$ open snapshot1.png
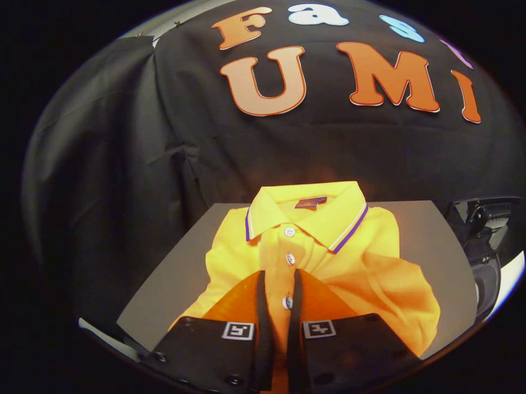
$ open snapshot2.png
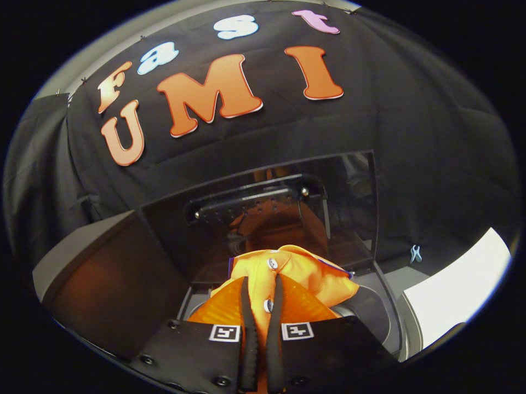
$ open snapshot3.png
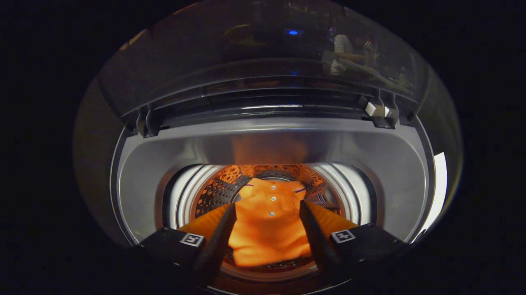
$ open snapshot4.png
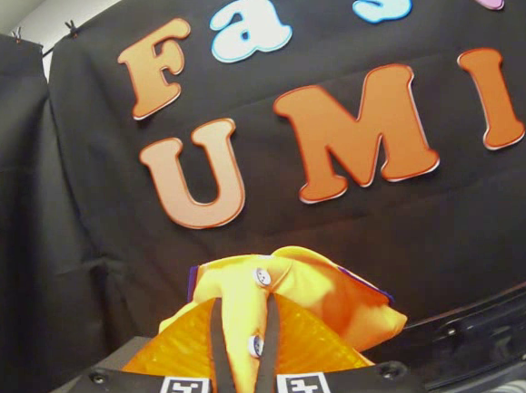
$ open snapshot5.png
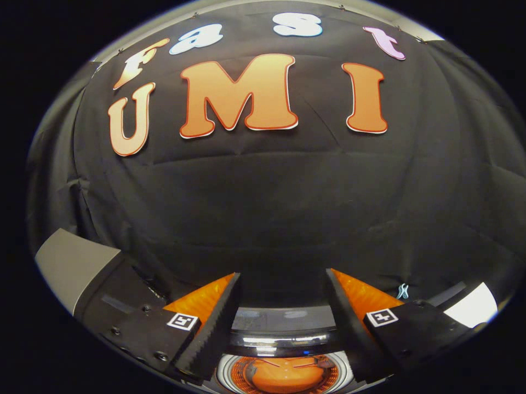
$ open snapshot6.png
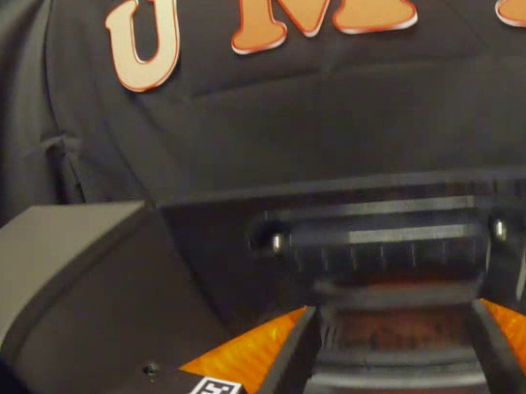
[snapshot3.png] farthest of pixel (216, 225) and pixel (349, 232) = Pixel (216, 225).
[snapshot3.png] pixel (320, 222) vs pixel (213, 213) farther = Pixel (213, 213).
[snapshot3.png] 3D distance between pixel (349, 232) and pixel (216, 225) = 110 mm.
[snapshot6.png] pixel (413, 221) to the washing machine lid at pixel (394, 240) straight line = 21 mm.
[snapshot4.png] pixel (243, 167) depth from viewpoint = 757 mm.
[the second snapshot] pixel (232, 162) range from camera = 659 mm.
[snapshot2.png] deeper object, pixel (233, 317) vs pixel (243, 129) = Pixel (243, 129).
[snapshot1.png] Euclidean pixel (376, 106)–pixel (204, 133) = 671 mm.
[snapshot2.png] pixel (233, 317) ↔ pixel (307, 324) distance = 41 mm.
